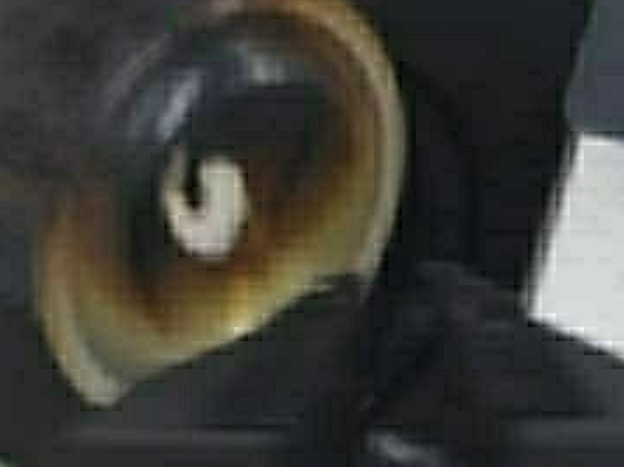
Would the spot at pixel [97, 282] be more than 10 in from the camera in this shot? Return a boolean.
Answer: True
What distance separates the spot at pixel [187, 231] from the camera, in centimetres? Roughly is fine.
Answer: The camera is 56 cm from the spot at pixel [187, 231].
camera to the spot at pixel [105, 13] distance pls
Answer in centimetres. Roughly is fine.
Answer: Around 66 cm.
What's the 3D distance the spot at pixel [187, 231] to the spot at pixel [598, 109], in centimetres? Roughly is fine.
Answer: The distance is about 22 cm.
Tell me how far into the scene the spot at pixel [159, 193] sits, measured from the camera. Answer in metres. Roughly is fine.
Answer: Depth: 0.57 m.
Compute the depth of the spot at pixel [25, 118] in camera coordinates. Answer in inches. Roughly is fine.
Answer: 27 in.
